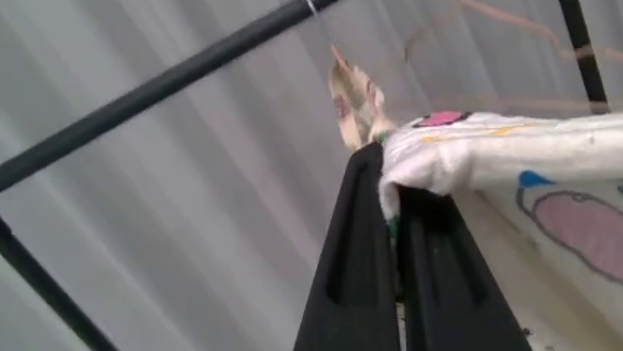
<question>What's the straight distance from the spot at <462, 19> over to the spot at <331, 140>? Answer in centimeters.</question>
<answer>45.4</answer>
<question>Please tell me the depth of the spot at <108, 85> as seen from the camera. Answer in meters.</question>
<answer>1.094</answer>
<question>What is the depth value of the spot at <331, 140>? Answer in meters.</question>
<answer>1.215</answer>
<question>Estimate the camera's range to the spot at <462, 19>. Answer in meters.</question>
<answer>1.173</answer>
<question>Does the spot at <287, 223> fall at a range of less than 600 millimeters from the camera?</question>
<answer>No</answer>
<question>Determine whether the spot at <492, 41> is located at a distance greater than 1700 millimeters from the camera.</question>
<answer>No</answer>
